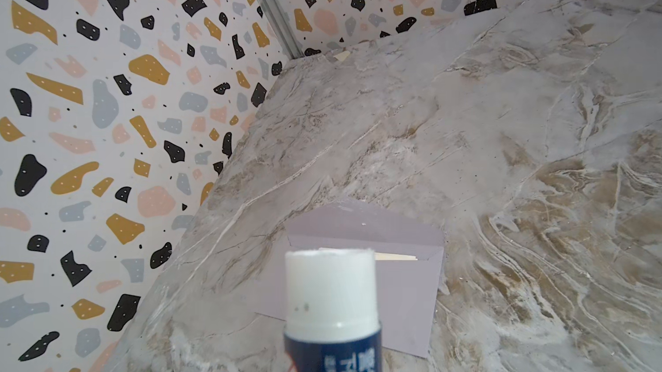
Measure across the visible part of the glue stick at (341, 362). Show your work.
Real span ~ 2.1 cm
Edge pixels: (289, 364), (381, 362)
Apparent span = sqrt((381 - 289)**2 + (364 - 362)**2) = 92 px
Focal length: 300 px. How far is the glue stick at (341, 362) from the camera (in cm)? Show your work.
Distance = focal length * real span / apparent span = 300 * 2.1 / 92 = 6.8 cm
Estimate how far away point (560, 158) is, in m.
0.325
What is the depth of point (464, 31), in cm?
51.2
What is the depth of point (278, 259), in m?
0.412
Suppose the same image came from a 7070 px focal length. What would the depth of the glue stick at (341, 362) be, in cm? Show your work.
Distance = focal length * real span / apparent span = 7070 * 2.1 / 92 = 161.4 cm
